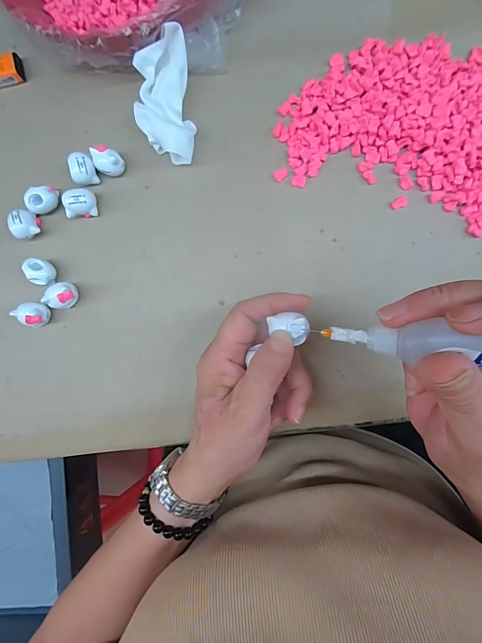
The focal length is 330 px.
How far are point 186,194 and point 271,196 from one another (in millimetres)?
74

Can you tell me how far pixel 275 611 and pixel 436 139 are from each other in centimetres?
33.3

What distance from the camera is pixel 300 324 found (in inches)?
7.90

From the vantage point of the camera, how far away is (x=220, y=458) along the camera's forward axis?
204mm

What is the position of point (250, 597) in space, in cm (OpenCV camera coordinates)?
(0.6, 15.9, 18.8)

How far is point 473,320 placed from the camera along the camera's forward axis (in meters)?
0.127

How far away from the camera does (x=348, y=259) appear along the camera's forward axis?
266mm

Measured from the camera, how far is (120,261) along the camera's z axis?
0.286 metres

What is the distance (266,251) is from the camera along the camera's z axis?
0.900 ft

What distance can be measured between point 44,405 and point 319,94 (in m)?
0.350

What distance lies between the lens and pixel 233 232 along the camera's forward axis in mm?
278

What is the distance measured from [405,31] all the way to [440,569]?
393 mm

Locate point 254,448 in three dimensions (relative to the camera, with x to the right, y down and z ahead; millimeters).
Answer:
(9, 80, 206)

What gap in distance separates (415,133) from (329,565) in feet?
1.012

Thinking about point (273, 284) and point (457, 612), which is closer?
point (457, 612)

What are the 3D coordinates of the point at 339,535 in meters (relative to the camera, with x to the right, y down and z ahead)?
(0.066, 0.142, 0.217)

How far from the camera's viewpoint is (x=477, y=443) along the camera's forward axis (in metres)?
0.143

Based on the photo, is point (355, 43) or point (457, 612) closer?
point (457, 612)

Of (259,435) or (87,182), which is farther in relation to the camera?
(87,182)

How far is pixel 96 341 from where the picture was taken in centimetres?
28.5

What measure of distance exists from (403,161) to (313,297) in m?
0.130
